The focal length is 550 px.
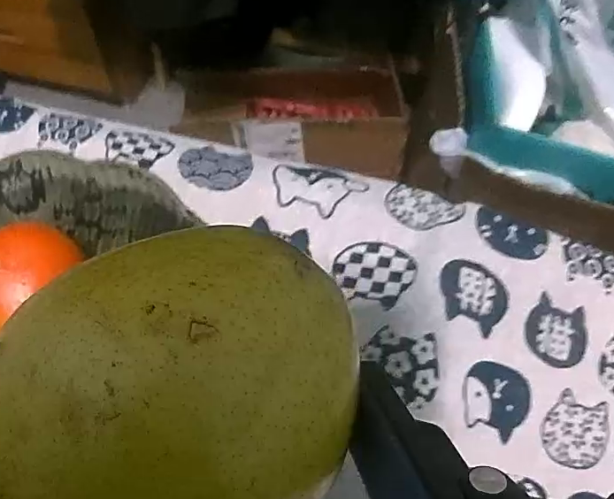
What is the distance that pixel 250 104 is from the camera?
0.68 m

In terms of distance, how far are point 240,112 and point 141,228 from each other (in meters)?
0.44

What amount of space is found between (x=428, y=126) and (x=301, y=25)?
0.936 ft

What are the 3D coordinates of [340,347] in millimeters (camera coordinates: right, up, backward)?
(7, -18, -101)

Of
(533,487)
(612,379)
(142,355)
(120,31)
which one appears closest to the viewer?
(142,355)

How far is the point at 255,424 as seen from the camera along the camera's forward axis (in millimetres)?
85

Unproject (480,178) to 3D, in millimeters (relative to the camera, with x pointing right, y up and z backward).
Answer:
(129, 50, -385)

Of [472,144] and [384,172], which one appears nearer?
[472,144]

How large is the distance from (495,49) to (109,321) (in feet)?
1.42

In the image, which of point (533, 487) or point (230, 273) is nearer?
point (230, 273)

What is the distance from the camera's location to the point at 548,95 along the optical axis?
16.13 inches

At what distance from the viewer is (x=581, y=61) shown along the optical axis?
0.37m

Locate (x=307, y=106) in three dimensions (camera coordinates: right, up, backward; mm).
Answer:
(4, 175, -661)

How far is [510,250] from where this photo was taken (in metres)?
0.26

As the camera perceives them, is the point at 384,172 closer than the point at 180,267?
No

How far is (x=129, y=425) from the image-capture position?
3.05 inches

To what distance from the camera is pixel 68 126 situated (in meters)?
0.30

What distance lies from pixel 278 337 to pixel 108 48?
71.5 centimetres

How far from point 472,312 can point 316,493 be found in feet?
0.55

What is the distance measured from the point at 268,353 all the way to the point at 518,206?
34.9 centimetres

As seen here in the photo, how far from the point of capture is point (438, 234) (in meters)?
0.26

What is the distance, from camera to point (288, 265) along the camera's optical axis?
10.2 cm

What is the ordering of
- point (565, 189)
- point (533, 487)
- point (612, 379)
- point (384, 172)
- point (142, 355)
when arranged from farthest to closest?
1. point (384, 172)
2. point (565, 189)
3. point (612, 379)
4. point (533, 487)
5. point (142, 355)
